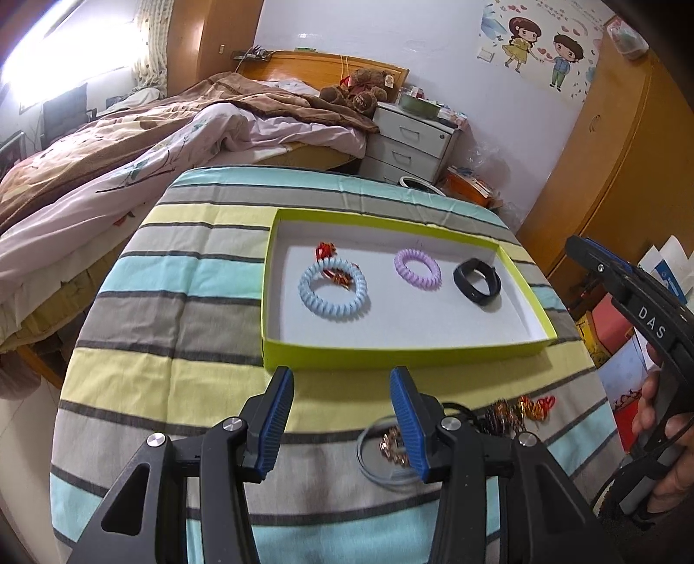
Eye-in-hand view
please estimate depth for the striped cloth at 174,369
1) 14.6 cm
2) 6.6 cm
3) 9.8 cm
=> 1
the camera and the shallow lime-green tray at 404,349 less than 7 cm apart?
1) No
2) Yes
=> 1
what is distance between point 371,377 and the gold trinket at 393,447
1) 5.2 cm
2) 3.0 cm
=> 1
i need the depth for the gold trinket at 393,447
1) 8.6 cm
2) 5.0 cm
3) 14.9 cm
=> 3
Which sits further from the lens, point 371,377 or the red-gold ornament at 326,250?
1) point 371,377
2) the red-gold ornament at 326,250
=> 2
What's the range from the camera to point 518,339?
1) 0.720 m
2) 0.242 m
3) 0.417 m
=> 2
